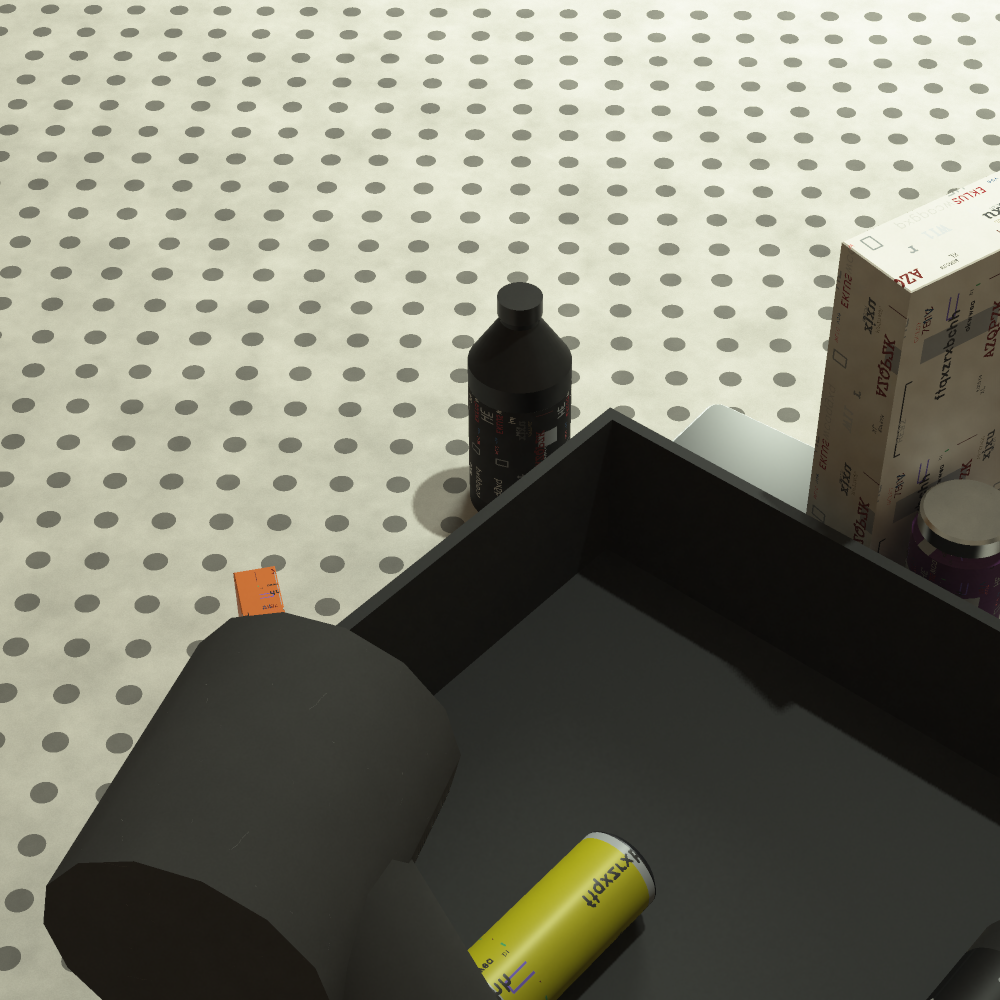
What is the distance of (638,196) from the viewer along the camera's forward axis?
1762 millimetres

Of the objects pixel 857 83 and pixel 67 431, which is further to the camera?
pixel 857 83

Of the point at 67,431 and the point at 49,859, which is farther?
the point at 67,431

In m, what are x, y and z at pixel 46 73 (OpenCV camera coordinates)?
(-0.406, -0.381, 1.903)

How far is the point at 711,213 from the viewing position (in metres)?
1.744

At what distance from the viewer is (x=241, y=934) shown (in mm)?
615

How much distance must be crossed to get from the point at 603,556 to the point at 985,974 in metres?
0.425

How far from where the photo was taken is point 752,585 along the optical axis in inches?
53.93

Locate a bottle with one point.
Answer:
(516, 394)

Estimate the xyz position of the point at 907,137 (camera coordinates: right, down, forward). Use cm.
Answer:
(34.9, -31.1, 182.4)

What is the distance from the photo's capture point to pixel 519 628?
140.1 centimetres

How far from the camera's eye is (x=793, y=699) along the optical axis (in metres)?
1.355

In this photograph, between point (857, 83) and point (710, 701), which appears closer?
point (710, 701)

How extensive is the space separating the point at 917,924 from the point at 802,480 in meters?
0.373

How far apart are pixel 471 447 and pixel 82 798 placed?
35.7cm

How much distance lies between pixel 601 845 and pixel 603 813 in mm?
83

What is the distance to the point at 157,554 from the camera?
1457mm

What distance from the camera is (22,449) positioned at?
5.039ft
